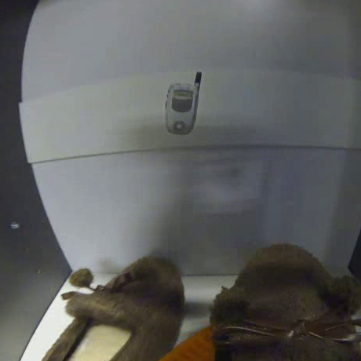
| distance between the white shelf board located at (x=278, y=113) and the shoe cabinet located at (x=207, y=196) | 10.2 cm |
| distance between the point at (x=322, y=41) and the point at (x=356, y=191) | 16.3 cm |
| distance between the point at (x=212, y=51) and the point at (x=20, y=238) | 25.3 cm |
